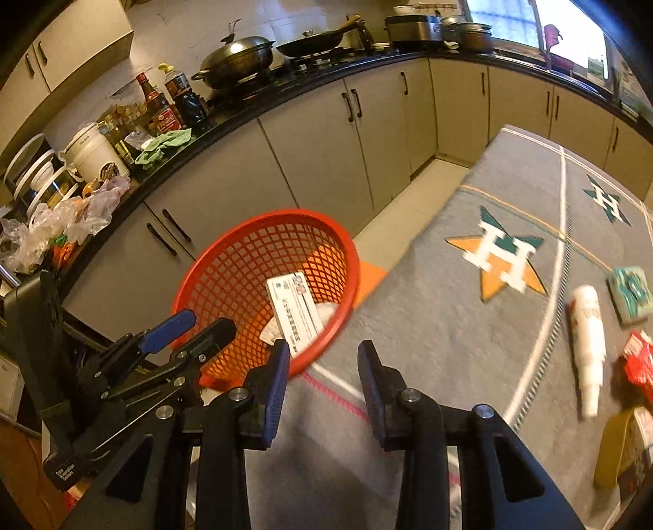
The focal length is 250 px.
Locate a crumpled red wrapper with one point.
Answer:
(638, 363)

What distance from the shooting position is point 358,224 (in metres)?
1.19

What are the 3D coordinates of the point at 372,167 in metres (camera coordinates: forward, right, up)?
(1.041, 0.229, 0.519)

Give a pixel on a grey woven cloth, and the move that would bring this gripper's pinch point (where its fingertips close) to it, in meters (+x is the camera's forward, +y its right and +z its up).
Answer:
(441, 294), offset (0.044, 0.089, 0.027)

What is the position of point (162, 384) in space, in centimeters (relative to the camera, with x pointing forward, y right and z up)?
(11.2, -9.1, -5.9)

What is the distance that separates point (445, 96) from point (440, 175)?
0.52 meters

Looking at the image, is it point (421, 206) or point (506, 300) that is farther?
point (421, 206)

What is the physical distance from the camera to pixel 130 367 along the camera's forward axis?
14.3 cm

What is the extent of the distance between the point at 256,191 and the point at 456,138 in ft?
4.26

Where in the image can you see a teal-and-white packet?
(631,296)

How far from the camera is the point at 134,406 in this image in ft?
0.29

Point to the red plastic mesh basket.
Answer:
[244, 261]

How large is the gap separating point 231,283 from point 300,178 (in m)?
0.61

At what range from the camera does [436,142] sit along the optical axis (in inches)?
52.39

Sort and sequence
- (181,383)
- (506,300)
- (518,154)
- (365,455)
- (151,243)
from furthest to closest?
(151,243), (518,154), (506,300), (365,455), (181,383)

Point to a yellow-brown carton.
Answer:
(624, 448)

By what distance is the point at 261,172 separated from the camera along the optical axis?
69.5 centimetres

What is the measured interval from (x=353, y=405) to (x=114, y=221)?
2.126 ft

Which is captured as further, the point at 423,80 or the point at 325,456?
the point at 423,80

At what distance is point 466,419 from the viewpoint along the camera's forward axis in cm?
6.7

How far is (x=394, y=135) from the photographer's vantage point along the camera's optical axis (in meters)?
1.03

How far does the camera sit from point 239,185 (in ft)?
2.19
